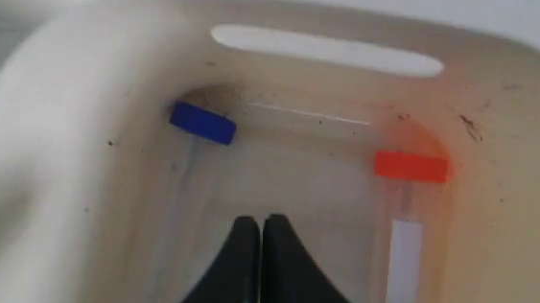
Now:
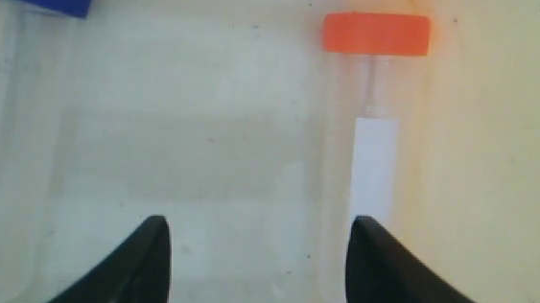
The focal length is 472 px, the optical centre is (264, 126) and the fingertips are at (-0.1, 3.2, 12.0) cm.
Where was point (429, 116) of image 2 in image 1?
[447, 224]
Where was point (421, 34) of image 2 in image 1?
[440, 169]
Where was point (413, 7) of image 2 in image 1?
[438, 151]
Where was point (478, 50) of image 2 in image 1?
[471, 183]
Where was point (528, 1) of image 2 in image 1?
[487, 157]
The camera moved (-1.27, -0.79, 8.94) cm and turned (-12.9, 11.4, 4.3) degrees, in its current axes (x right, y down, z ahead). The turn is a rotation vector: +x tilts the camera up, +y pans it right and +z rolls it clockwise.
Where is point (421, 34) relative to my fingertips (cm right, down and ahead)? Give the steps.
In image 1: (440, 169)
Lens distortion: small
Corrected for the turn = (440, 169) rotated by (12.9, -11.4, -4.3) degrees = (338, 53)
Disparity in x = 338 - 421 = -83 px
Pixels from centre = 338 - 264 = 74 px
Depth = (focal length * move right - pixels from centre * move ahead) / disparity = (472 * (-1.27) - 74 * 8.94) / (-83) = (-599.44 - 661.56) / (-83) = -1261 / (-83) = 15.2 cm
Right of the camera = (x - centre x) * depth / focal length = (421 - 264) * 15.2 / 472 = 5.1 cm
Down from the camera = (y - centre y) * depth / focal length = (34 - 126) * 15.2 / 472 = -3.0 cm
From the fingertips = (right, down, depth) - fingertips = (5.1, -3.0, 15.2) - (-0.1, 3.2, 12.0) = (5.2, -6.2, 3.2) cm
Would the fingertips close on that exact spot? no
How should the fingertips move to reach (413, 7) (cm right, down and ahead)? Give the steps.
In image 1: (438, 151)
Lens distortion: small
Corrected for the turn = (438, 151) rotated by (12.9, -11.4, -4.3) degrees = (336, 36)
Disparity in x = 336 - 413 = -77 px
Pixels from centre = 336 - 264 = 72 px
Depth = (focal length * move right - pixels from centre * move ahead) / disparity = (472 * (-1.27) - 72 * 8.94) / (-77) = (-599.44 - 643.68) / (-77) = -1243.12 / (-77) = 16.1 cm
Right of the camera = (x - centre x) * depth / focal length = (413 - 264) * 16.1 / 472 = 5.1 cm
Down from the camera = (y - centre y) * depth / focal length = (7 - 126) * 16.1 / 472 = -4.1 cm
From the fingertips = (right, down, depth) - fingertips = (5.1, -4.1, 16.1) - (-0.1, 3.2, 12.0) = (5.2, -7.3, 4.1) cm
Would the fingertips close on that exact spot? no
